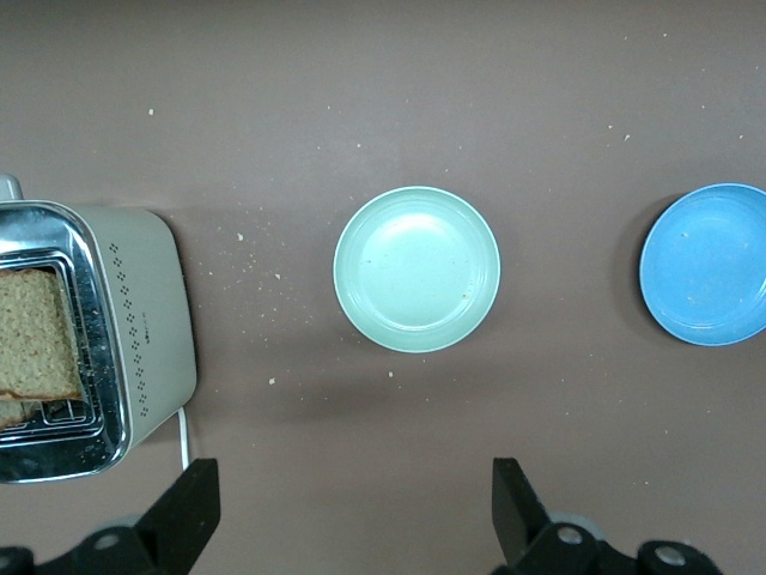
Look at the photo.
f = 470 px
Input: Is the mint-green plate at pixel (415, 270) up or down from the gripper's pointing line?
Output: up
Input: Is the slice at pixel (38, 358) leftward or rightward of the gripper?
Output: left
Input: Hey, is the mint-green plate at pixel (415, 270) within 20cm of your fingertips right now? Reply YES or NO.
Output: NO
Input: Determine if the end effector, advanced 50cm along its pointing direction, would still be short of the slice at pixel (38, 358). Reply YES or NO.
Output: NO
